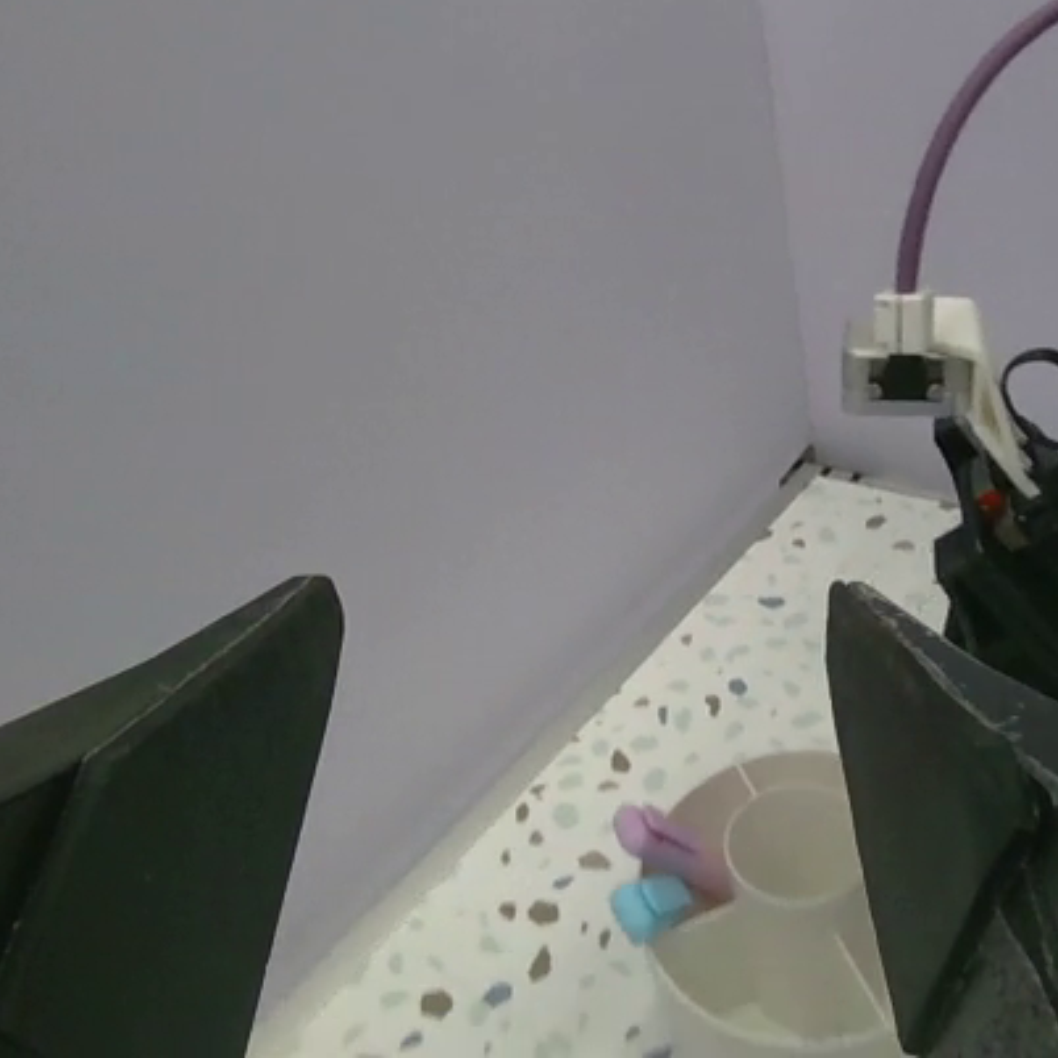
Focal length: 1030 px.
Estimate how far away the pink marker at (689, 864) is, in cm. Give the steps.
Real size ≈ 6.1 cm
Edge pixels: (616, 813), (730, 893)
Apparent size = sqrt((730 - 616)^2 + (893 - 813)^2) = 139 px
Distance from the camera = focal length * real size / apparent size = 1030 * 6.1 / 139 = 45.2 cm
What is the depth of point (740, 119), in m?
0.788
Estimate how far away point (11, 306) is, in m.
0.395
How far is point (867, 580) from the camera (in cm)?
76.4
